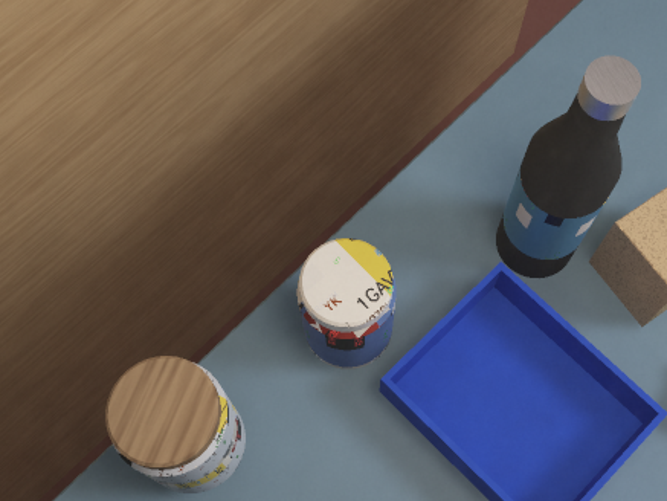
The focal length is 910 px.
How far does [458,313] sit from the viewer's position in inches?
25.23

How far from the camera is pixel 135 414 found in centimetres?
53.8

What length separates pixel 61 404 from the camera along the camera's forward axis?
1266 millimetres

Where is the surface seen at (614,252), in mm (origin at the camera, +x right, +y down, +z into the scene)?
(200, 2, 640)

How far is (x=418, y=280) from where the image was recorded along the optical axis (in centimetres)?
68.6

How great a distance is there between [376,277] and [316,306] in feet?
0.137

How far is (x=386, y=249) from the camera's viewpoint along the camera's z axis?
2.282ft

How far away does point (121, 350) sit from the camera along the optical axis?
1.294 m

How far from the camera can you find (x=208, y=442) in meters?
0.535

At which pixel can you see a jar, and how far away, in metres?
[176,425], 0.535 metres

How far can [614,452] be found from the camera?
63.2 cm

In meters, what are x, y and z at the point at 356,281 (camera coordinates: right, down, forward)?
(0.015, 0.020, 0.574)
